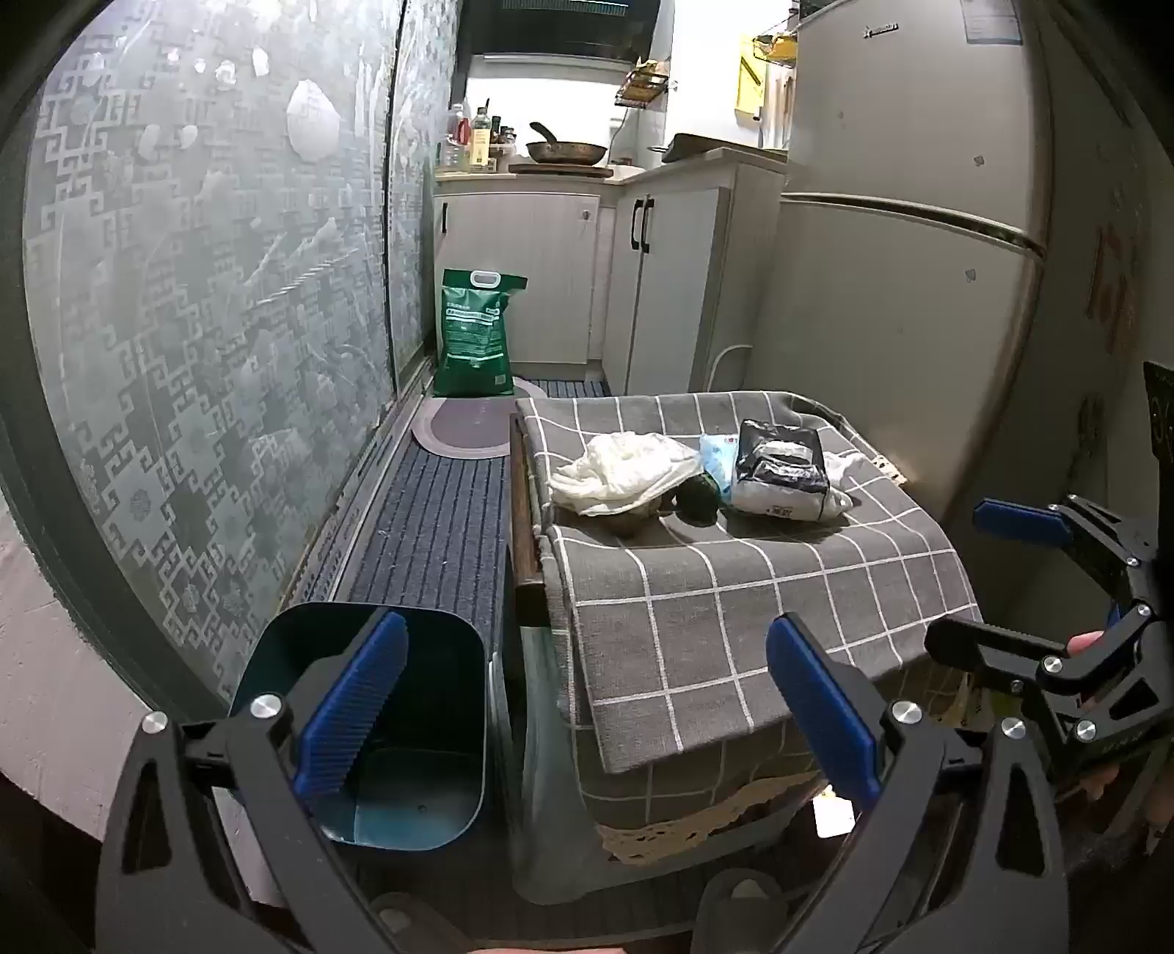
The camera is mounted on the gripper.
Which vertical edge of the picture, right or left, is nearest to the teal trash bin at pixel (400, 722)?
A) left B) right
-> A)
Ignoring the half of the frame that the part of the teal trash bin at pixel (400, 722) is in, which half remains to look at, right or left?
A) left B) right
-> B)
